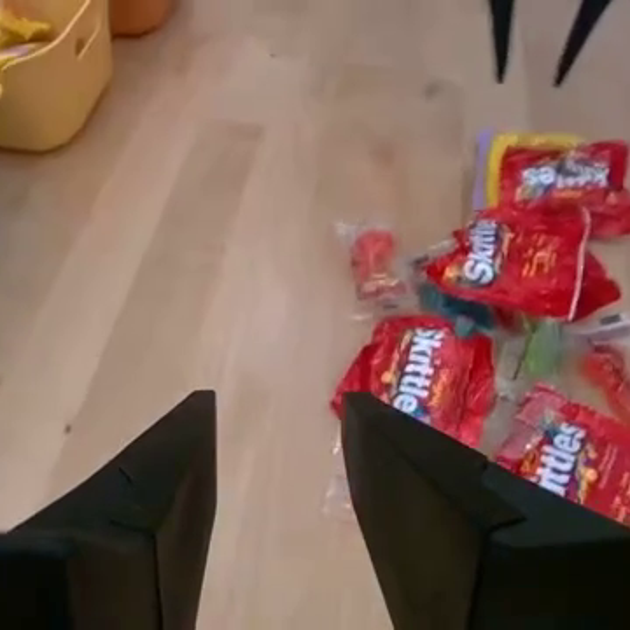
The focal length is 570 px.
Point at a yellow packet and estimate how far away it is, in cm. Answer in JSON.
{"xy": [508, 140], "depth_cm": 38.6}
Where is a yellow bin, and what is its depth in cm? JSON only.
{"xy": [53, 81], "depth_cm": 36.6}
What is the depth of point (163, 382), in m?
0.299
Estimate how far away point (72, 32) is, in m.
0.362
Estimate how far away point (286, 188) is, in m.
0.380
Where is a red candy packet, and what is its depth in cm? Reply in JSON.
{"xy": [424, 368], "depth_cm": 26.9}
